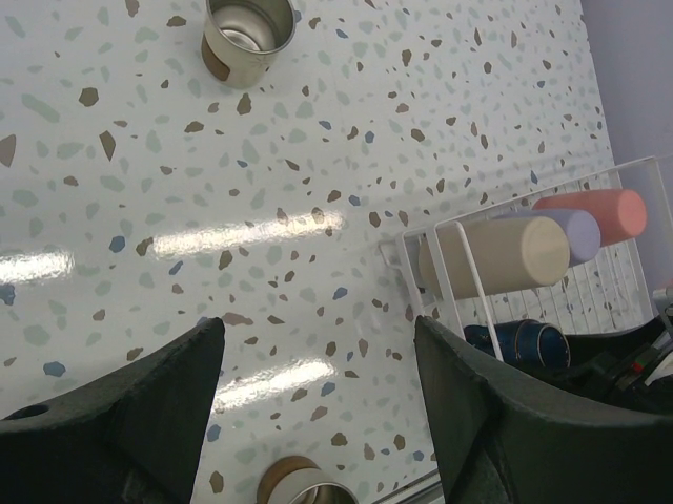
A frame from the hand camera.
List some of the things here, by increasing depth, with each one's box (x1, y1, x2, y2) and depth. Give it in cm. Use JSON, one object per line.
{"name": "beige cup", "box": [419, 217, 570, 299], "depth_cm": 34.4}
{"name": "lavender cup", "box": [495, 209, 601, 267], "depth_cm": 40.4}
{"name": "stainless steel cup", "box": [201, 0, 295, 88], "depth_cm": 42.5}
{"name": "pink cup", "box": [533, 189, 647, 247], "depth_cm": 43.6}
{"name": "white wire rack", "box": [381, 158, 673, 360], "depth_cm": 65.7}

